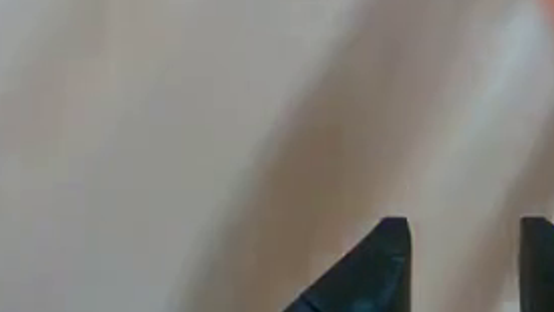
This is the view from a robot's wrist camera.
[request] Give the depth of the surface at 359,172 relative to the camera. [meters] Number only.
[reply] 0.201
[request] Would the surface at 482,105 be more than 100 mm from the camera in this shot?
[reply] yes
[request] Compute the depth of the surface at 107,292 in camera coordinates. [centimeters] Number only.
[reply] 20.6
